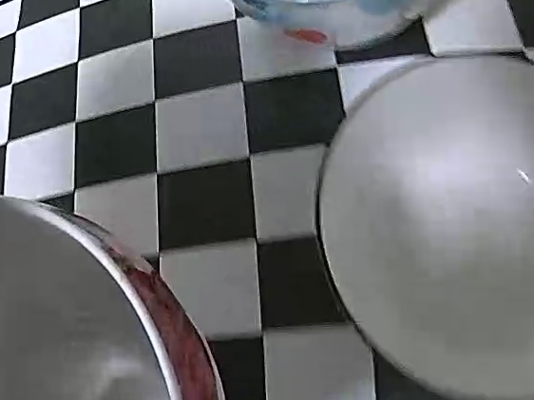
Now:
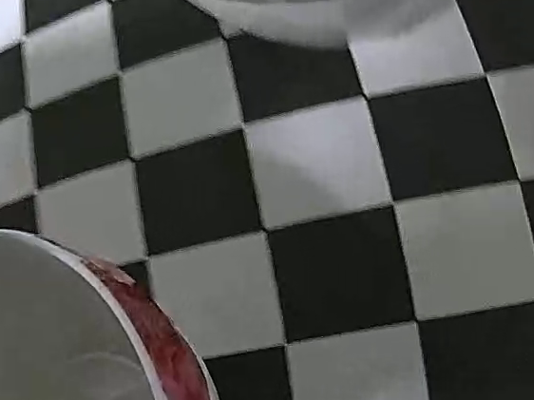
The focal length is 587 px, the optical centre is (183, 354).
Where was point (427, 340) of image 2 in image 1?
out of view
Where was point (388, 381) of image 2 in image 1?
out of view
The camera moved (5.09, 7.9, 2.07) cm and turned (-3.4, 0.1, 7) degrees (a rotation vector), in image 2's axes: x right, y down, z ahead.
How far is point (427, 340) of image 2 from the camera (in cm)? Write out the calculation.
Match in image 1: out of view, so can't triangulate
Depth by eye ≈ 15.8 cm
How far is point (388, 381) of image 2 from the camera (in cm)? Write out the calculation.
Match in image 1: out of view, so can't triangulate
Depth by eye ≈ 16.3 cm
